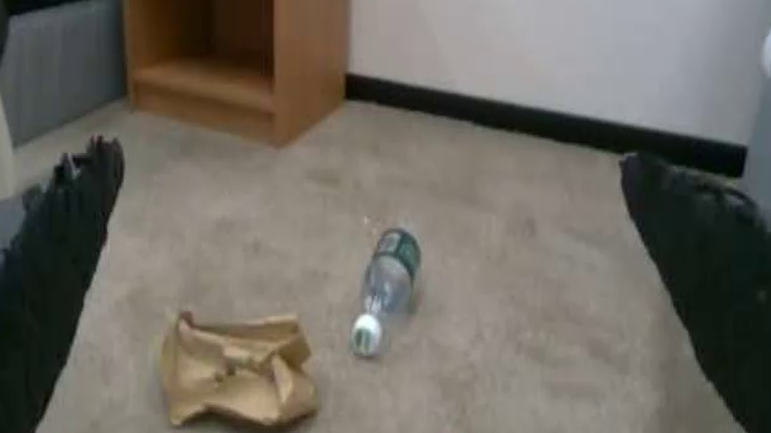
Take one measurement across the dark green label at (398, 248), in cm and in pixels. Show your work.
Real span ≈ 5.4 cm
Endpoints: (381, 238), (419, 261)
Apparent span = √((419 − 381)² + (261 − 238)²) = 44 px
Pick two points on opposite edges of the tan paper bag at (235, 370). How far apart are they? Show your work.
Real span ≈ 15.2 cm
Endpoints: (160, 368), (303, 372)
Apparent span = √((303 − 160)² + (372 − 368)²) = 143 px
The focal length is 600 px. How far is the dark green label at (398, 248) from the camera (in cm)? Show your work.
Depth = focal length × real span / apparent span = 600 × 5.4 / 44 = 73.6 cm
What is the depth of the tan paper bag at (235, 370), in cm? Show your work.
Depth = focal length × real span / apparent span = 600 × 15.2 / 143 = 63.8 cm
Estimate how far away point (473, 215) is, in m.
0.99
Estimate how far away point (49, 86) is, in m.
1.22
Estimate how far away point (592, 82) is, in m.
1.21
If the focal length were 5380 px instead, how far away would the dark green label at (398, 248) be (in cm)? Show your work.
Depth = focal length × real span / apparent span = 5380 × 5.4 / 44 = 660.3 cm
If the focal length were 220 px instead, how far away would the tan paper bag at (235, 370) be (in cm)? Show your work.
Depth = focal length × real span / apparent span = 220 × 15.2 / 143 = 23.4 cm
